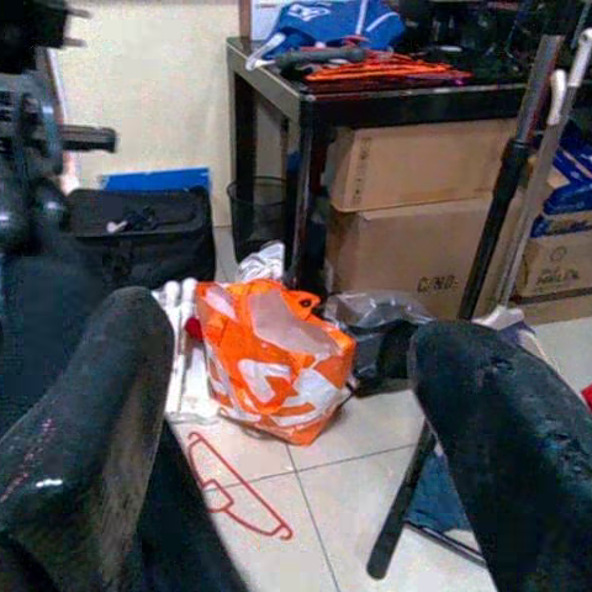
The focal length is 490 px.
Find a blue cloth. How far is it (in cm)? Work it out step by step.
Position in the image: (307, 24)
Endpoints: (273, 29), (401, 20)
Size in pixels = sqrt((401 - 273)^2 + (29 - 20)^2) = 128 px
Physical size ≈ 31.4 cm
Distance from the camera = focal length * physical size / size in pixels = 490 * 31.4 / 128 = 120.2 cm
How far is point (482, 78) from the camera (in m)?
1.041
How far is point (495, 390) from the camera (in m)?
0.073
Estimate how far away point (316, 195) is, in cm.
112.6
